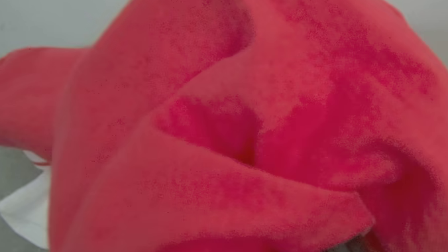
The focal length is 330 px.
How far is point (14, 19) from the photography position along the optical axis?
512 mm

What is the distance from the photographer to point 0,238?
0.199m

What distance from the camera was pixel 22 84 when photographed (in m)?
0.181

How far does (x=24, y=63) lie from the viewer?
7.57 inches

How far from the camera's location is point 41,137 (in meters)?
0.158

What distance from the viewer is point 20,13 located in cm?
50.6

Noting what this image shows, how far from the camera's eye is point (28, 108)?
16.5 centimetres

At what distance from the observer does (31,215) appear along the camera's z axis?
20.2cm
